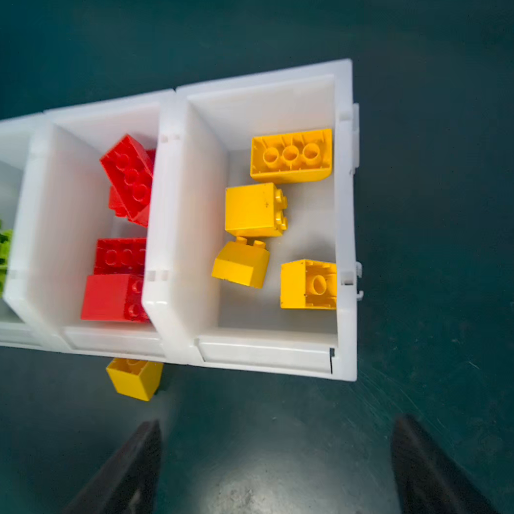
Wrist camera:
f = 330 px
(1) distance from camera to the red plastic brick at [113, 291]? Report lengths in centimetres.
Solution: 23.6 centimetres
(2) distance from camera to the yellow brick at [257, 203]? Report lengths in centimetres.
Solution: 24.1 centimetres
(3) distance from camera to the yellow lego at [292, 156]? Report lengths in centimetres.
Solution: 24.8 centimetres
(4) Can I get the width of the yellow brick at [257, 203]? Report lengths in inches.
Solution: 1.7 inches
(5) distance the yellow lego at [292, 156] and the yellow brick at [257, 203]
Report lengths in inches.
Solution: 1.7 inches
